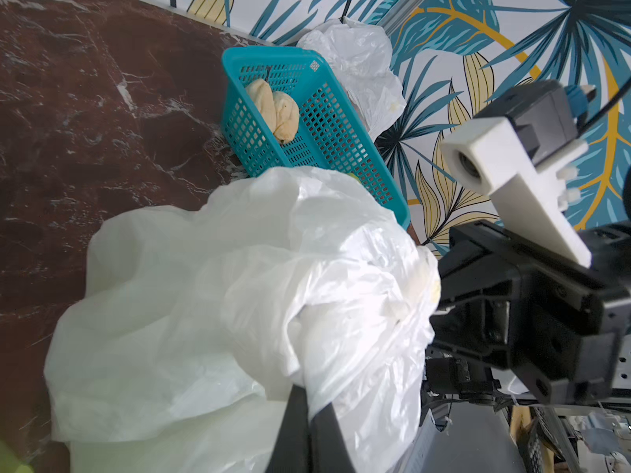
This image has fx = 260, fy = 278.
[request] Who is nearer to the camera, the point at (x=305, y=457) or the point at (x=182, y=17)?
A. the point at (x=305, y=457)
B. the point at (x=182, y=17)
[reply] A. the point at (x=305, y=457)
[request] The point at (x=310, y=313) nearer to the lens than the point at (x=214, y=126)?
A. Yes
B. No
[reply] A. Yes
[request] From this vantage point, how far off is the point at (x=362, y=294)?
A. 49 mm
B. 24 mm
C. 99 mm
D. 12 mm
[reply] C. 99 mm
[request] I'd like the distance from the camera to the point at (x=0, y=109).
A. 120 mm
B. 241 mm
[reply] B. 241 mm
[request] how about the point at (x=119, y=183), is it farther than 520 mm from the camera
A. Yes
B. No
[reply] B. No
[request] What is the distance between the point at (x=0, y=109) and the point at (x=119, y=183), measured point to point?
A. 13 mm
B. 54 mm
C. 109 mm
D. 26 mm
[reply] C. 109 mm
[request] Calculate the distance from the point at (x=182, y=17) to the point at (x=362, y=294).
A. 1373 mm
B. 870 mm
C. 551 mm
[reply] C. 551 mm
